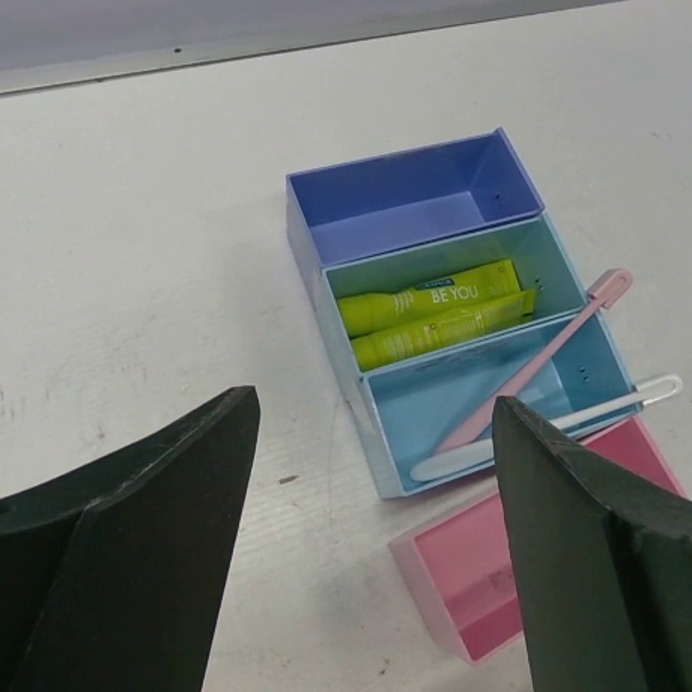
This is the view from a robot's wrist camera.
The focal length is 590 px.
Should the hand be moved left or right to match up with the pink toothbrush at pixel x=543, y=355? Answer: right
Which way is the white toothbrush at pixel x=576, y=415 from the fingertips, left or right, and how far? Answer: 12.0cm right
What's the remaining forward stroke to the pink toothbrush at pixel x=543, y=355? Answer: 15.7cm
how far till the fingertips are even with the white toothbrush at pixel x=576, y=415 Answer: 12.0cm
